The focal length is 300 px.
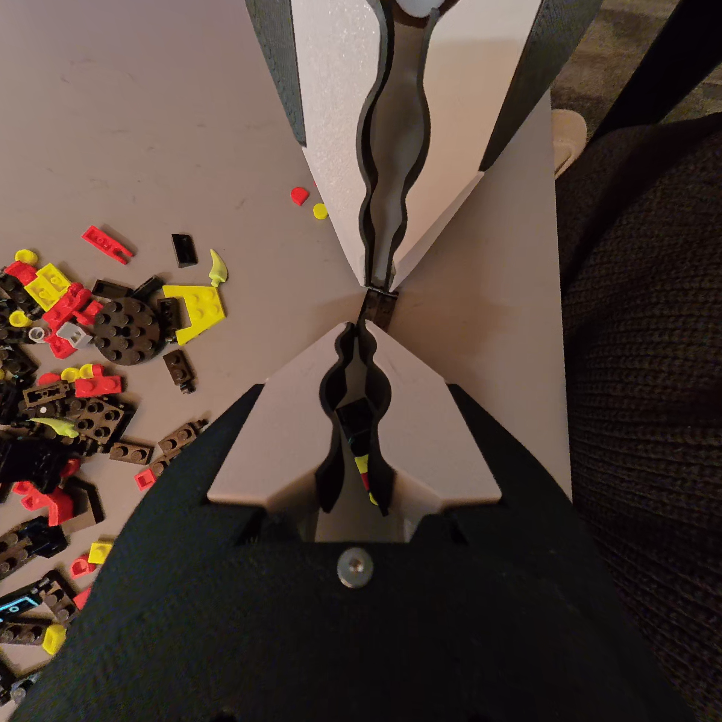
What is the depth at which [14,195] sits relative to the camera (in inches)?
6.00

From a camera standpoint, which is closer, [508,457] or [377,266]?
[508,457]

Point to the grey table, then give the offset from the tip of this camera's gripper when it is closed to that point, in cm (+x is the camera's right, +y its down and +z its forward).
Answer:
[156,117], offset (-11.1, -11.7, 1.1)

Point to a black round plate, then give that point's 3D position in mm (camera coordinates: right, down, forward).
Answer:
(125, 332), at (-112, -14, 144)

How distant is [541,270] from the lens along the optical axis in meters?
0.171

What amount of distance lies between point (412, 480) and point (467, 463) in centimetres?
1.5

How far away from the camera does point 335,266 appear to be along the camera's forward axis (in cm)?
16.2

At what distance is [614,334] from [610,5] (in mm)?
1788

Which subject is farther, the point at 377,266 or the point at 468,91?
the point at 377,266

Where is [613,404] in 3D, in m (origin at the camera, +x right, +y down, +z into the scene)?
(0.109, 0.019, 0.131)

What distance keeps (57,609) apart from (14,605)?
0.017 m

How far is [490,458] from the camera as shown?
74 mm

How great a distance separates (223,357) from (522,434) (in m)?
0.159

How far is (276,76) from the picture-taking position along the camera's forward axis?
0.092 meters

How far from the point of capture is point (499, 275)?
6.65 inches

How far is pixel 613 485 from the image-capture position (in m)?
0.132

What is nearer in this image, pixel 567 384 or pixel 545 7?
pixel 545 7

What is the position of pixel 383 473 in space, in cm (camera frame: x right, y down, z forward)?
(0.6, 2.8, 7.5)

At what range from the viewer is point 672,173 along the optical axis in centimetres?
14.4
